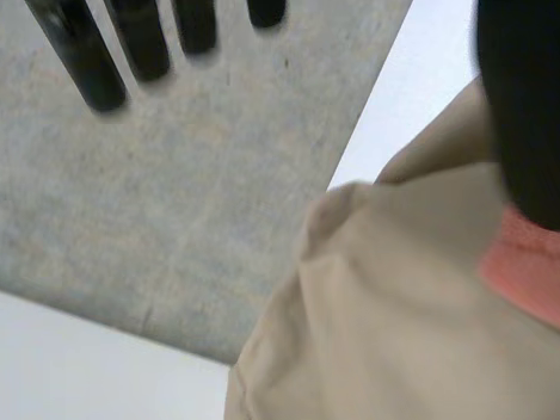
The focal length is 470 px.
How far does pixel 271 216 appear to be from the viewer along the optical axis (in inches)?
21.59

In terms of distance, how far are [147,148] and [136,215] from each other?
0.08 m

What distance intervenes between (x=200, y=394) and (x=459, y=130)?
0.41 metres

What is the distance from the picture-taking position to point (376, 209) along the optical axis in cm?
22.9

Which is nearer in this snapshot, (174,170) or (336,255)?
(336,255)

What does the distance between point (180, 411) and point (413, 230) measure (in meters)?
0.37

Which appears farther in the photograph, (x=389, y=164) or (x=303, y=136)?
(x=303, y=136)

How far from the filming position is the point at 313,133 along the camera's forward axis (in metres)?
0.53

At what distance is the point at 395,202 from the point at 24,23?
1.448 feet

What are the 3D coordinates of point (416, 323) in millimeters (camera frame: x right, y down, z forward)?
(48, 40, 168)

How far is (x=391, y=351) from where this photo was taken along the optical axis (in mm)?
170

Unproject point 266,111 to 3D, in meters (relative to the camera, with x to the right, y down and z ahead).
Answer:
(-0.015, -0.109, 0.515)

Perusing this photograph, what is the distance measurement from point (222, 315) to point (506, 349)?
0.47 meters

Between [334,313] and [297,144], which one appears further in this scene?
[297,144]

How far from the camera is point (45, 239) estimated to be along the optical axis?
52.5 cm

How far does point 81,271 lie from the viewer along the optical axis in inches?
21.24

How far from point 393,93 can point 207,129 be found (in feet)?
0.66

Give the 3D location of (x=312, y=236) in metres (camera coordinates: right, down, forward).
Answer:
(0.017, 0.014, 0.257)

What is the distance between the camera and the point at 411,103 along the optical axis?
39.4 centimetres

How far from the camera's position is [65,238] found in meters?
0.53

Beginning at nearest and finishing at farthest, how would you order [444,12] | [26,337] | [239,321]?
[444,12]
[26,337]
[239,321]

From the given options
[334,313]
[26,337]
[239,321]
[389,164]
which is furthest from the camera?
[239,321]

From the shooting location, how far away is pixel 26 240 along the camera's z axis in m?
0.52
